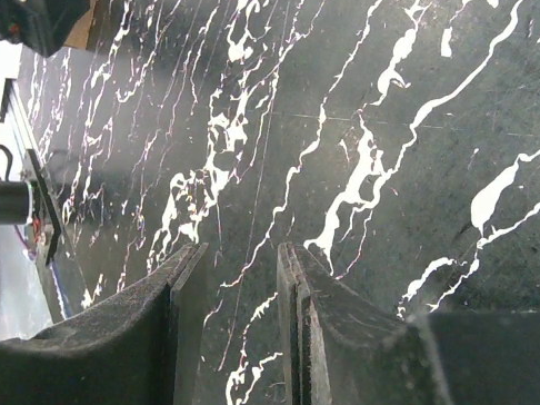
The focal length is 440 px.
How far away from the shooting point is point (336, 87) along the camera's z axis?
217mm

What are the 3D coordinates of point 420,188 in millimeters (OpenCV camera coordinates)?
(63, -6, 182)

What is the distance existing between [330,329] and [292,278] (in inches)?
1.64

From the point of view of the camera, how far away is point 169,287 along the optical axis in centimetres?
10.2

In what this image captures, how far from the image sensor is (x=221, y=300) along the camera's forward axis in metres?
0.29

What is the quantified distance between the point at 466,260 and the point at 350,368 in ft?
0.42

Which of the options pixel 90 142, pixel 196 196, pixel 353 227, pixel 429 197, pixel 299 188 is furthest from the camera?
pixel 90 142

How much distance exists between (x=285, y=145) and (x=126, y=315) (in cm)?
17.3

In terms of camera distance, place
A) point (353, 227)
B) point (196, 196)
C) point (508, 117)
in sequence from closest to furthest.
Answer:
1. point (508, 117)
2. point (353, 227)
3. point (196, 196)

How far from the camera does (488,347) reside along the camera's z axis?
0.03 m

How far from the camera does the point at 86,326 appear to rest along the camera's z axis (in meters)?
0.07

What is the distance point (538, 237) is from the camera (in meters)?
0.15

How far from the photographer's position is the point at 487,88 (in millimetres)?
163

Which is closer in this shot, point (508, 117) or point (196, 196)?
point (508, 117)

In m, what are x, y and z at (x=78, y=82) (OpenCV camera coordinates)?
(-0.224, -0.140, 0.505)

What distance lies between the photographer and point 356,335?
70 millimetres

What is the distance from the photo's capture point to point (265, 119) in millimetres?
256

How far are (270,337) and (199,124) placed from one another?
154 millimetres

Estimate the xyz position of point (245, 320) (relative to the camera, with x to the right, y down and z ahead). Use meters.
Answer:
(-0.015, 0.072, 0.267)

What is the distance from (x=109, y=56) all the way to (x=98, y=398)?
1.433 ft

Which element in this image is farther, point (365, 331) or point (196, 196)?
point (196, 196)

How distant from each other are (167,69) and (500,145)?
0.863 feet

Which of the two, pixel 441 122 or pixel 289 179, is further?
pixel 289 179
